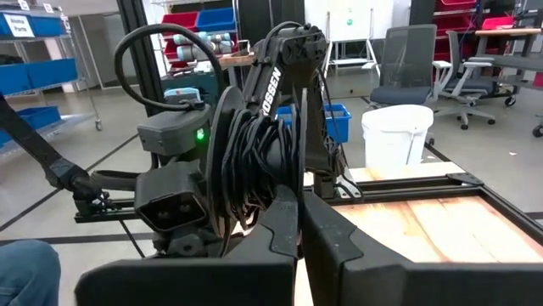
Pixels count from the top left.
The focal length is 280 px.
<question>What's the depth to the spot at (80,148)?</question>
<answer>About 3.47 meters from the camera.</answer>
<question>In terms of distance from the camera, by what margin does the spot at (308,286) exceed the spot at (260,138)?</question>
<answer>0.33 meters, approximately.</answer>
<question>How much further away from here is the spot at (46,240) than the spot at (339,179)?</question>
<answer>The gap is 1.21 meters.</answer>
